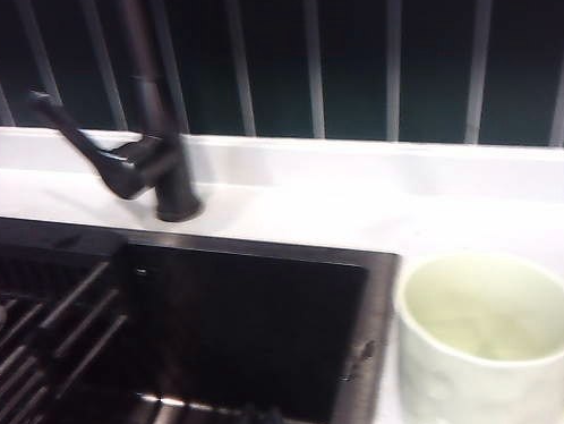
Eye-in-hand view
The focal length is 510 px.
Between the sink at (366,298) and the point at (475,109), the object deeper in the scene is the point at (475,109).
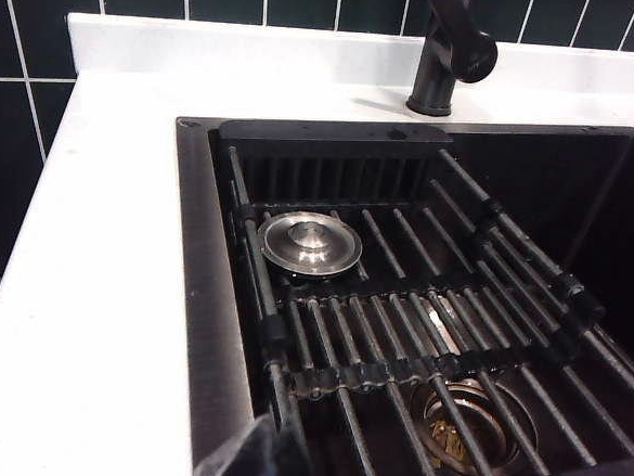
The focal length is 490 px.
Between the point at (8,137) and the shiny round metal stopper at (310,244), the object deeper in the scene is the point at (8,137).
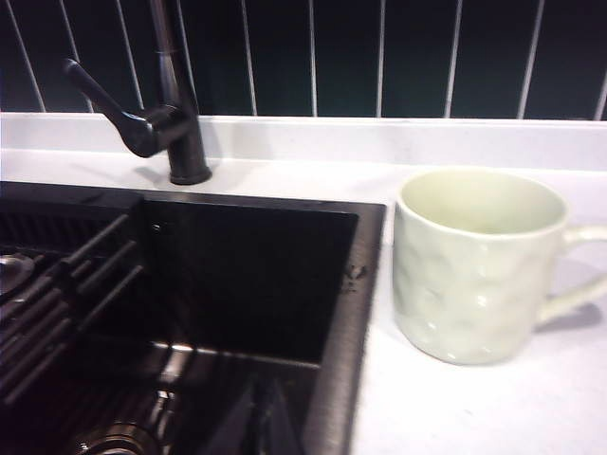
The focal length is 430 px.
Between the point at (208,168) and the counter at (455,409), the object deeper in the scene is the point at (208,168).
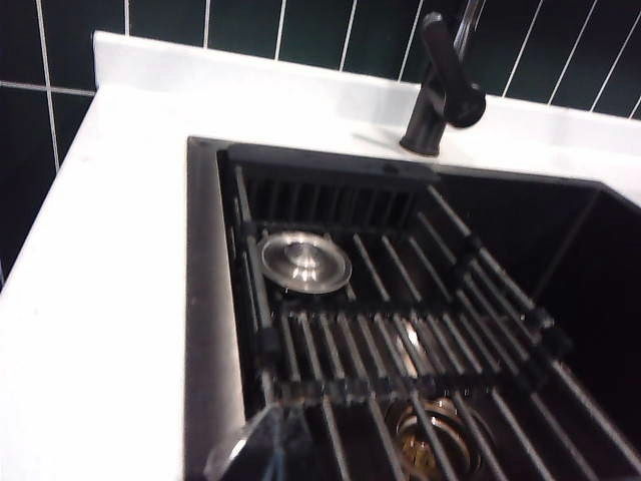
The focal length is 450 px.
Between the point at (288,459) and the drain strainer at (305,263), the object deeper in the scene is the drain strainer at (305,263).
